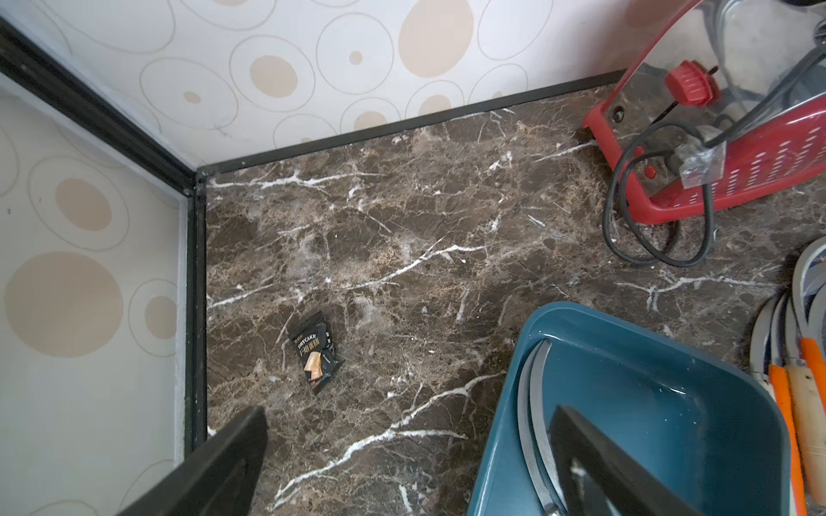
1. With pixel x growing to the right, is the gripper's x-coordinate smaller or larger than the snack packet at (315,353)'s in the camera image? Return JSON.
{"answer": "larger"}
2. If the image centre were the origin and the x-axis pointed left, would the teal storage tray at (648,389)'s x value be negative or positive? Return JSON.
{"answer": "negative"}
